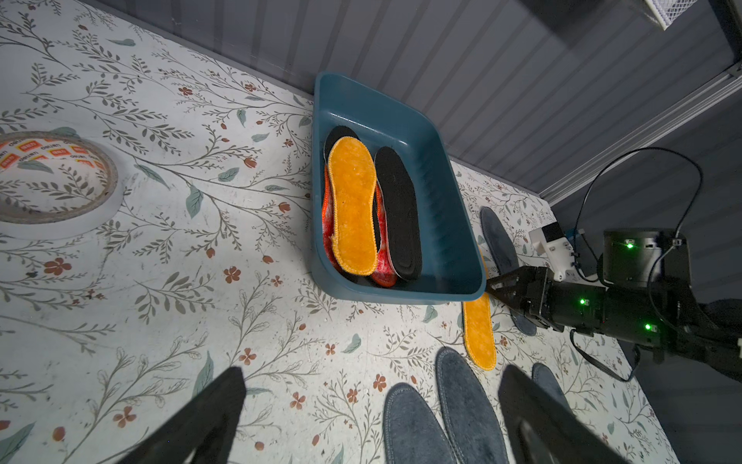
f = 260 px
(1) Straight-line from the fingertips, is the orange insole at pixel [352, 205] further than 30 inches away? (yes/no)
Solution: No.
(2) Would you say my fingertips are to the left of the black insole at pixel [397, 213]? (yes/no)
Solution: Yes.
